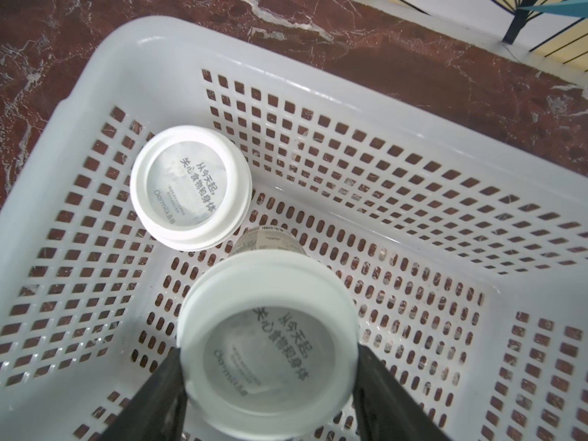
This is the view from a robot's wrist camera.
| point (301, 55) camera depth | 0.241 meters |
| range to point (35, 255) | 0.120 meters |
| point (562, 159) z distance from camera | 0.242 meters |
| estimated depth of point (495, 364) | 0.206 meters |
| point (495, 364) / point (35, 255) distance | 0.315 meters |
